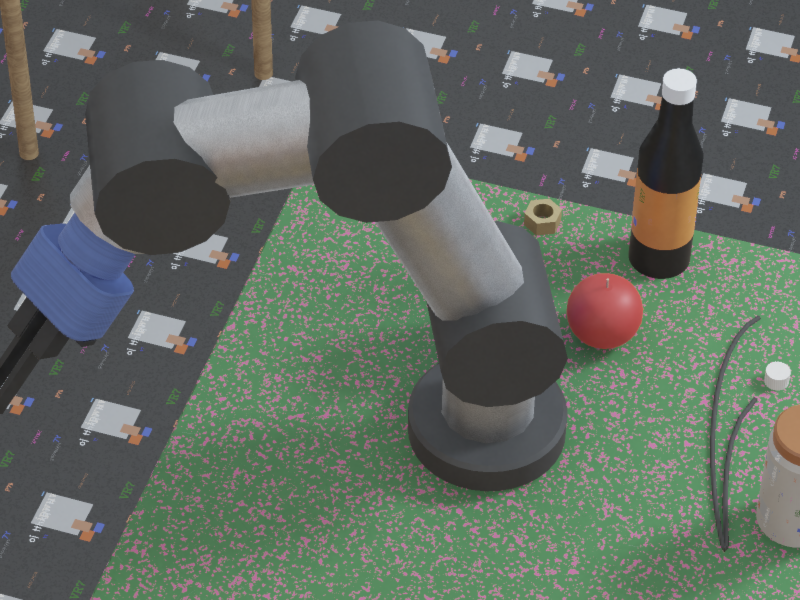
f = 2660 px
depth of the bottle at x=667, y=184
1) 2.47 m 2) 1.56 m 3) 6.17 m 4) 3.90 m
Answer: 1
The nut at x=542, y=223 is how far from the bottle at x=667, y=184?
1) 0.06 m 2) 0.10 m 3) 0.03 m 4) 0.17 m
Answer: 4
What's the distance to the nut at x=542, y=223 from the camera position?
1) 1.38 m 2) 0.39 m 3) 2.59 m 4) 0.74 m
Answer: 3
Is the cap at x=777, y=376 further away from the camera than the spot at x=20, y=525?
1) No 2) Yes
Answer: 1
